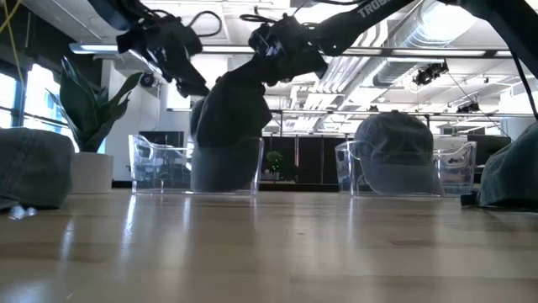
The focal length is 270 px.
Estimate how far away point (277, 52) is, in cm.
49.2
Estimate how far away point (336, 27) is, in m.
0.535
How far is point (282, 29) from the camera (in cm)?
46.8
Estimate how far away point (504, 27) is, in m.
0.429
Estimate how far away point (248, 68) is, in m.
0.517
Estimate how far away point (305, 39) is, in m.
0.600
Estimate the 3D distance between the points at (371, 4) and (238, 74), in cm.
28.4
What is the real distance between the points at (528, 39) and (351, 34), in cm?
26.7
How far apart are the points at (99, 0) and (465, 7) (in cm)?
66.7
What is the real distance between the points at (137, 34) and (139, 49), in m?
0.030
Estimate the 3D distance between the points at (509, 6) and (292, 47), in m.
0.335
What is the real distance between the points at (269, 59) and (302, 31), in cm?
11.0
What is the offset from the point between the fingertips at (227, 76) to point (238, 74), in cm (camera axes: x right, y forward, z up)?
2.1, -0.2, 0.3
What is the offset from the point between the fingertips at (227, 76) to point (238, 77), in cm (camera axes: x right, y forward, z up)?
2.1, -0.2, -0.4
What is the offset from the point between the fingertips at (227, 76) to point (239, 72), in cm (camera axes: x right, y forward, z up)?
2.2, -0.1, 0.6
